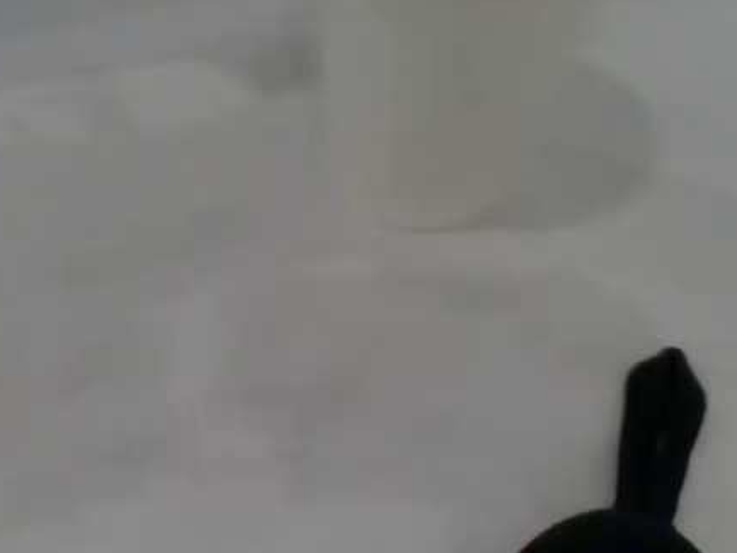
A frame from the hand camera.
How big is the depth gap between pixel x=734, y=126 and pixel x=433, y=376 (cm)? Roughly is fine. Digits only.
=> 6
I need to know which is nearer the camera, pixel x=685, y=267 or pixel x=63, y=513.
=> pixel x=63, y=513
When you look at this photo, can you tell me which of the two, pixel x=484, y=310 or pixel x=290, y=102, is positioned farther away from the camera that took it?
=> pixel x=290, y=102
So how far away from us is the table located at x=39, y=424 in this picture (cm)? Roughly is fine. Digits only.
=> 23
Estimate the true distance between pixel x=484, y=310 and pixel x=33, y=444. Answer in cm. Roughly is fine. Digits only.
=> 11
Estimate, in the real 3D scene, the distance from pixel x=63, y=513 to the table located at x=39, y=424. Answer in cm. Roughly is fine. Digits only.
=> 2
